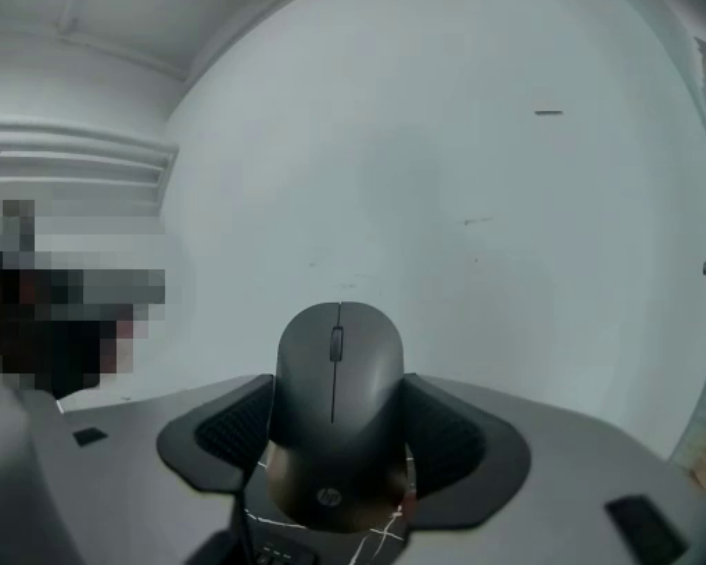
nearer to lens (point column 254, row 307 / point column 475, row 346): Point column 475, row 346
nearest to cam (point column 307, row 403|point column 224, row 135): Point column 307, row 403
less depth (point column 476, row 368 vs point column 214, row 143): Point column 476, row 368
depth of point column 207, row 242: 93.9cm
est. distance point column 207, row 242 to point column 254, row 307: 47.0cm
